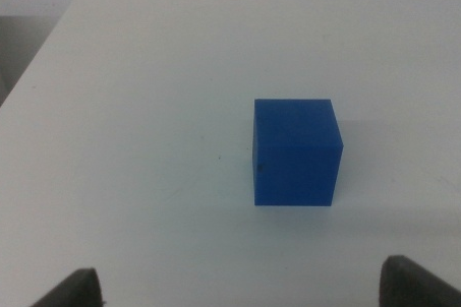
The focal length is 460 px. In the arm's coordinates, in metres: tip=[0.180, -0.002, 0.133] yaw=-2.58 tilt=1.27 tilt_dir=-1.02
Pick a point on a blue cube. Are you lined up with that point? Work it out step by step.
Blue cube: at (297, 152)
Where the gripper would land if lowered vertically: below the image
Error right in the image ~ 0.035 m
Error up in the image ~ 0.134 m
Image right, in the arm's axes = (cos(yaw), sin(yaw)) = (cos(-2.58), sin(-2.58)) = (-0.846, -0.533)
Image up, in the arm's axes = (-sin(yaw), cos(yaw)) = (0.533, -0.846)
Move = error right * image right + error up * image up = 0.035 * (-0.846, -0.533) + 0.134 * (0.533, -0.846) = (0.042, -0.132) m
Target = tip + move = (0.180, -0.002) + (0.042, -0.132) = (0.222, -0.134) m
Distance to move = sqrt(0.042**2 + (-0.132)**2) = 0.139 m
Lined up (within 0.02 m)? 0.139 >= 0.02, so no
